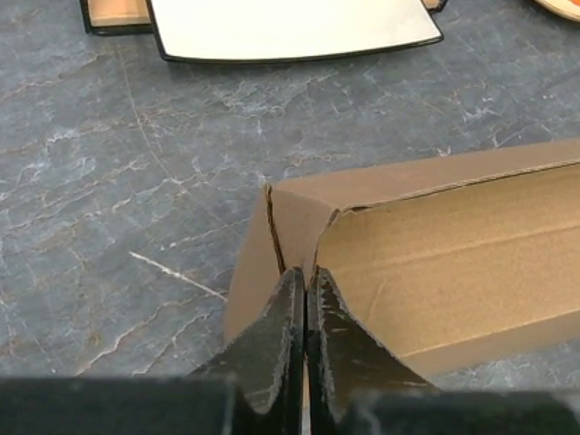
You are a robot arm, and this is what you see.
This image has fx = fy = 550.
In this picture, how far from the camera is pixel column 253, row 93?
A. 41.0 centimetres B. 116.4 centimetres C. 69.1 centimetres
A
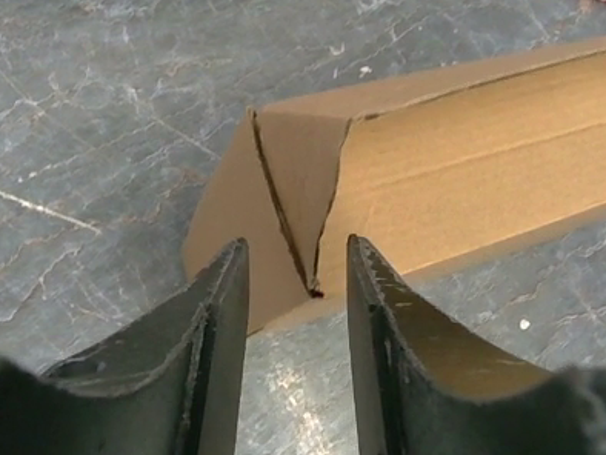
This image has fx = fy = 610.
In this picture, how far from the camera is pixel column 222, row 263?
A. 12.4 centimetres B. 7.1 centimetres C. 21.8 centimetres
A
